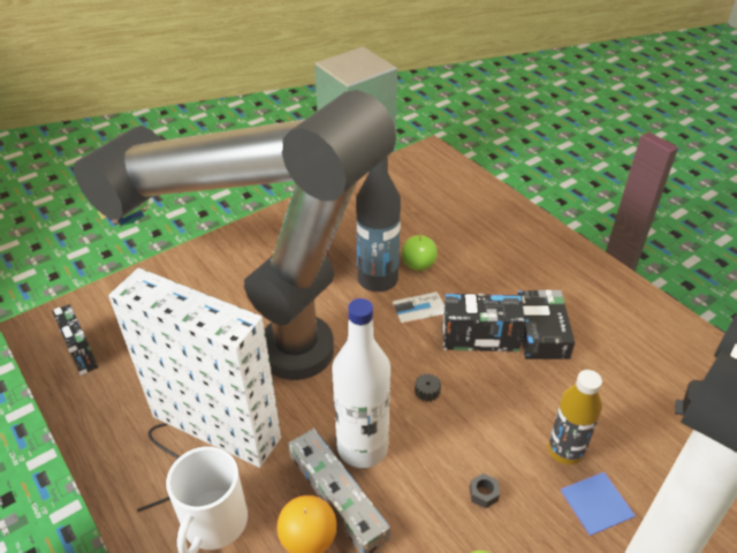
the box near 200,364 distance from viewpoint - 92.8 centimetres.
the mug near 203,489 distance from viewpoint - 100.5 centimetres.
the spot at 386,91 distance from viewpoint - 215.1 centimetres.
